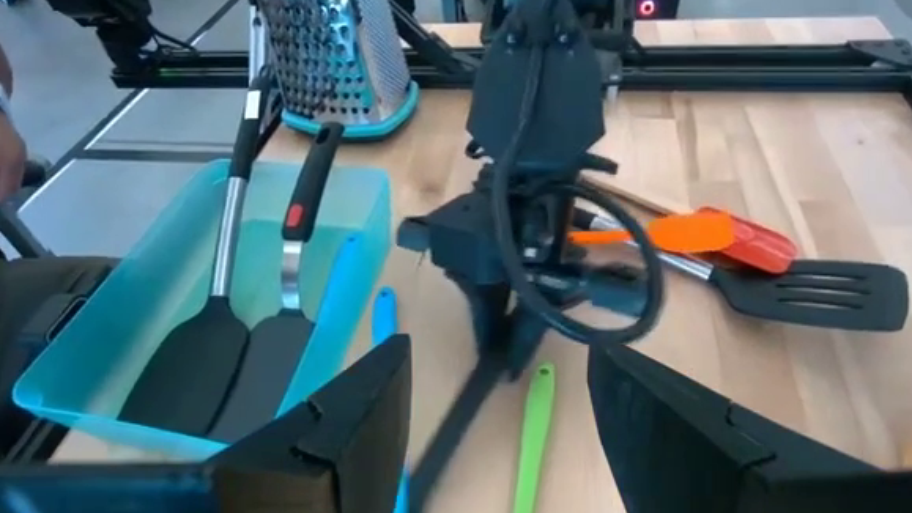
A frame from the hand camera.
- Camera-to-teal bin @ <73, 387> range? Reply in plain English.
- The camera's distance to the teal bin @ <73, 387> comes out to 14.5 inches.
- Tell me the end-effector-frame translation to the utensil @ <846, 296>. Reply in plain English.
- Using the gripper's own axes, the move from the fingertips to the utensil @ <846, 296> is 10.2 inches right, 3.3 inches down and 9.0 inches forward.
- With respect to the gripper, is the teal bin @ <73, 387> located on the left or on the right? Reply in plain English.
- In the photo, the teal bin @ <73, 387> is found to the left of the gripper.
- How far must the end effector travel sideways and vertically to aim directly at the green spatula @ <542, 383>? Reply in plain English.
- The in-plane displacement between the gripper axis and the green spatula @ <542, 383> amounts to 1.9 inches right and 5.7 inches down.
